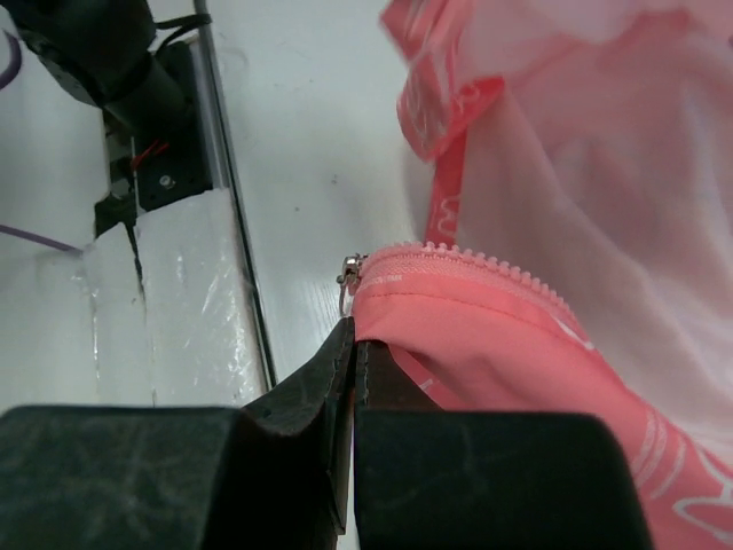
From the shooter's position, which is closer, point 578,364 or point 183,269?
point 578,364

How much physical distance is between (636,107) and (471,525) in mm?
336

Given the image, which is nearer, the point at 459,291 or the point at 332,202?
the point at 459,291

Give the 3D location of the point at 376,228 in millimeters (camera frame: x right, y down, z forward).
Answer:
(0, -35, 357)

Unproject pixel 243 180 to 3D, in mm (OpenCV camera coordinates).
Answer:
(-120, -83, 406)

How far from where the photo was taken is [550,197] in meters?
0.295

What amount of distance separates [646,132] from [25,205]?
1.870 ft

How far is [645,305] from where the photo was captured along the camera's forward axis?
276 millimetres

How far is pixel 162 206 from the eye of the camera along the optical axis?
1.335 feet

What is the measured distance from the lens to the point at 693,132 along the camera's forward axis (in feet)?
0.912

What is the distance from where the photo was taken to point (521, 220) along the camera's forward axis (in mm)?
303

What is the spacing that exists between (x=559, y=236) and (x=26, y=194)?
1.719 ft

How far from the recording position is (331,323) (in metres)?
0.337

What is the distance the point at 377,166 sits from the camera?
1.239 feet

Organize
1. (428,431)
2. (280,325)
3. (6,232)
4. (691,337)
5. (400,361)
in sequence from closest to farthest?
(428,431) < (400,361) < (691,337) < (280,325) < (6,232)

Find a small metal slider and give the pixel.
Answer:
(347, 273)

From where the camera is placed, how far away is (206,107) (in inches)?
17.30

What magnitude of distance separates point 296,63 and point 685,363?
1.352ft
